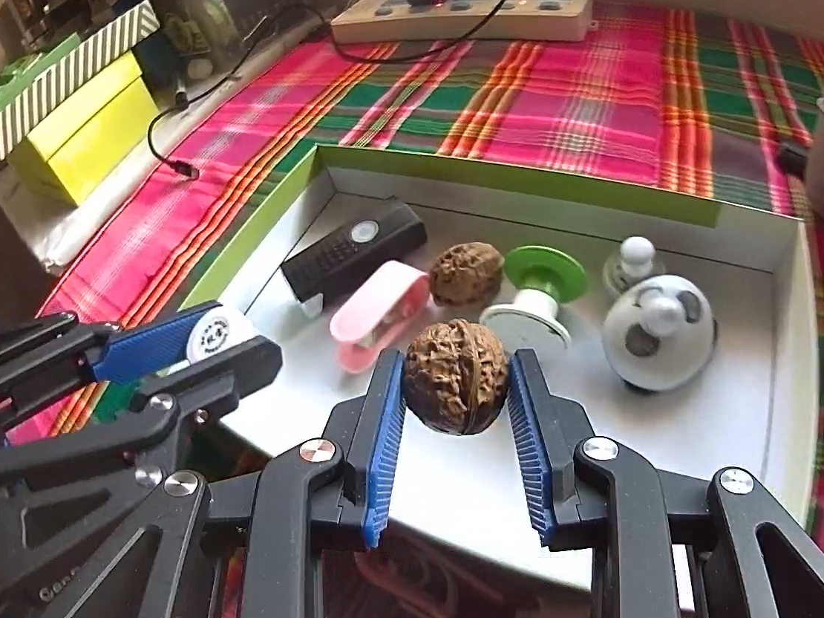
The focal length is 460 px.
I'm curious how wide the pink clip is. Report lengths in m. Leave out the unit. 0.024
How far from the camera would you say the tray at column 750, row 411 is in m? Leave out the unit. 0.133
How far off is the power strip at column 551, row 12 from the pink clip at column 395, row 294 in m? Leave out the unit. 0.282
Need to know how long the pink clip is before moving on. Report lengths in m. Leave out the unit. 0.047
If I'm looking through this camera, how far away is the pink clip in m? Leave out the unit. 0.174
